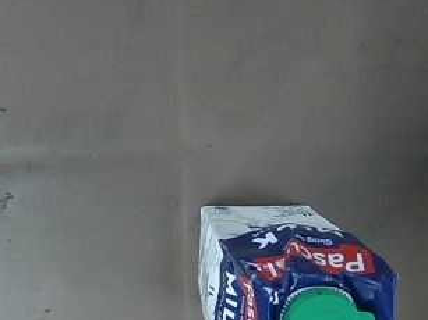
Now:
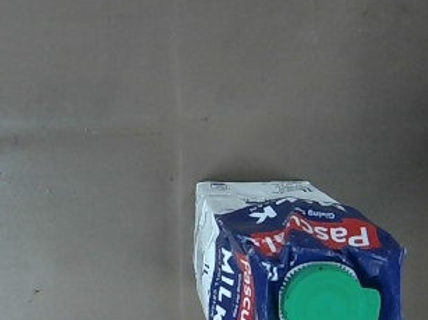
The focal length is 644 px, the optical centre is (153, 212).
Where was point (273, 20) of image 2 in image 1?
[274, 52]
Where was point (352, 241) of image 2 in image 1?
[348, 266]
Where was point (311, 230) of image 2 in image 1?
[310, 256]
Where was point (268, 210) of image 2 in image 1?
[269, 236]
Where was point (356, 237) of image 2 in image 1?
[352, 262]
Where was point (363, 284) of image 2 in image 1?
[358, 308]
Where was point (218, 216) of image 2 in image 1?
[222, 241]
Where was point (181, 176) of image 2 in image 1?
[186, 199]
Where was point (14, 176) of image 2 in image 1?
[26, 200]
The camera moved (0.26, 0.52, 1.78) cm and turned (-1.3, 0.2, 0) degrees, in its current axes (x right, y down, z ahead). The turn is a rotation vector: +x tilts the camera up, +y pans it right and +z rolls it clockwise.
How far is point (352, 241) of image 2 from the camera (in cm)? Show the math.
In image 1: (348, 266)
Lens distortion: small
Corrected for the turn = (348, 266) rotated by (1.3, -0.2, 0) degrees = (345, 251)
Disparity in y = 251 - 241 = 10 px
Pixels from centre = 251 - 212 = 39 px
Depth = (focal length * move down - pixels from centre * move ahead) / disparity = (644 * 0.52 - 39 * 1.78) / 10 = (334.88 - 69.42) / 10 = 265.46 / 10 = 26.5 cm
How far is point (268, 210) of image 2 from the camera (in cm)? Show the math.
In image 1: (269, 236)
Lens distortion: small
Corrected for the turn = (269, 236) rotated by (1.3, -0.2, 0) degrees = (267, 221)
Disparity in y = 221 - 210 = 11 px
Pixels from centre = 221 - 212 = 9 px
Depth = (focal length * move down - pixels from centre * move ahead) / disparity = (644 * 0.52 - 9 * 1.78) / 11 = (334.88 - 16.02) / 11 = 318.86 / 11 = 29.0 cm
